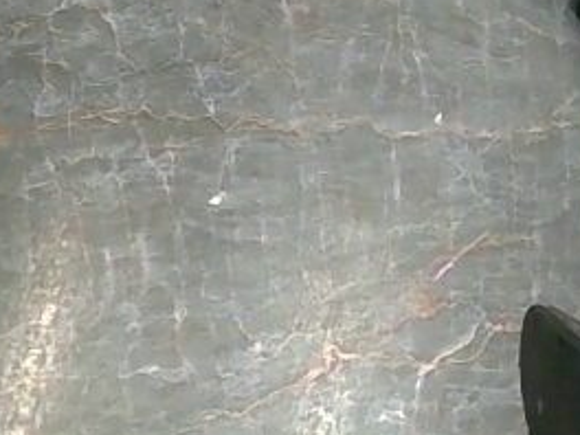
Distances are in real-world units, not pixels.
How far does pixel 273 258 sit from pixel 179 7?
0.10 m

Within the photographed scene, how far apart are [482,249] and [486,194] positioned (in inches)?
0.93

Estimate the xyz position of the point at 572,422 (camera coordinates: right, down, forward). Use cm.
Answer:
(3.6, 2.6, 12.3)

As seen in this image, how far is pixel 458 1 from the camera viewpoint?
1.288 feet

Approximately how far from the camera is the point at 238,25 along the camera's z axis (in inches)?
13.46

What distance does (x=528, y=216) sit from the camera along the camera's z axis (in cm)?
42.5

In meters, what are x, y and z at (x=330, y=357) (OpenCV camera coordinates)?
(0.016, 0.055, 0.377)

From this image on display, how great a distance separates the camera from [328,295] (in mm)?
374

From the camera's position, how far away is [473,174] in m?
0.41

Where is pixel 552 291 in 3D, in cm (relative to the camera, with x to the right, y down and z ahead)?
(11.9, 3.3, 43.7)

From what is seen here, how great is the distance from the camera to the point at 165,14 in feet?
1.07

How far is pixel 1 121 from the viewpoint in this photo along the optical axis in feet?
0.99

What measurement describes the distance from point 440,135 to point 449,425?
0.410 feet

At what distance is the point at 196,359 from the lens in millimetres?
347

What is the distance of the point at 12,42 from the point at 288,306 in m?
0.14

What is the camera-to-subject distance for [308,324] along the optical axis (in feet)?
1.21

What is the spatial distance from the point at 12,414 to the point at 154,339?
5.5 cm

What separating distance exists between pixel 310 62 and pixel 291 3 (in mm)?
23
